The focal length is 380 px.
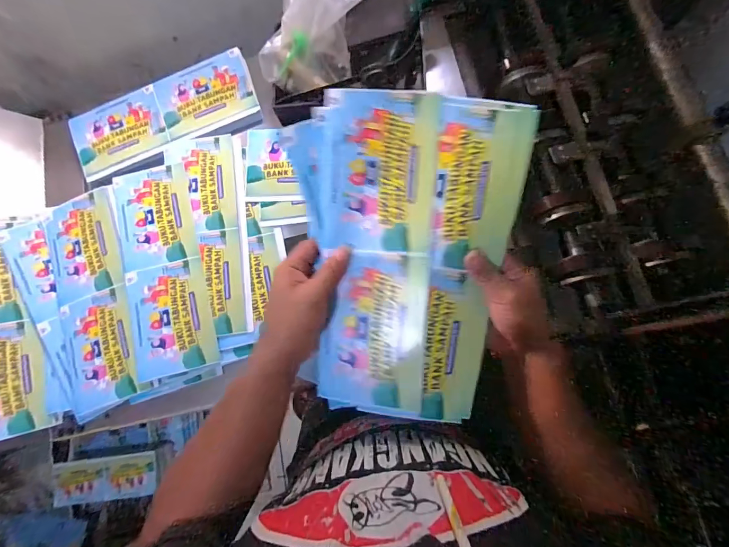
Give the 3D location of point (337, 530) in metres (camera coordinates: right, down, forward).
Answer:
(-0.019, 0.180, 0.265)

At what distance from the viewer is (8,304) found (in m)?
0.538

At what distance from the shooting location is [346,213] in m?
0.374

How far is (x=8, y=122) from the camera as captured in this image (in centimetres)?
62.7

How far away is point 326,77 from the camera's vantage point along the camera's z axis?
560 millimetres

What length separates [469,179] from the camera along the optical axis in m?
0.354

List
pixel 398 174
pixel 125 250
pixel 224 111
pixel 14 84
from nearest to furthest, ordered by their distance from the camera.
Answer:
pixel 398 174 → pixel 125 250 → pixel 224 111 → pixel 14 84

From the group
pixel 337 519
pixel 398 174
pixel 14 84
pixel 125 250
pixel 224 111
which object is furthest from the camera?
pixel 14 84

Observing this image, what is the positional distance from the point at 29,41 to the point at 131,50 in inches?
6.77

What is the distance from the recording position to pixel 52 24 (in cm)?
73.3

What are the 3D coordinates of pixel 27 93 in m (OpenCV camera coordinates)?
(-0.720, -0.386, 0.808)

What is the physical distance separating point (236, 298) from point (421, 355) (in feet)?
0.973

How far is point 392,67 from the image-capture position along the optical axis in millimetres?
549

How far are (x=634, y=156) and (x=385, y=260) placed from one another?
39.5 cm

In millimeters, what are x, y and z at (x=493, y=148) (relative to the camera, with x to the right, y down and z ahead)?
(119, -116, 349)

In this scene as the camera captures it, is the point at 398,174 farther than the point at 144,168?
No

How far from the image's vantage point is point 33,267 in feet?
1.816

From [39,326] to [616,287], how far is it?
794mm

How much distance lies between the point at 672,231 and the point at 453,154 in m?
0.338

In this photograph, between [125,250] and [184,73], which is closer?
[125,250]

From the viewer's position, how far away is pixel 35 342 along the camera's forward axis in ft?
1.752

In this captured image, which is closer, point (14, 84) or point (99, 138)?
point (99, 138)

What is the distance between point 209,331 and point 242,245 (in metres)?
0.130
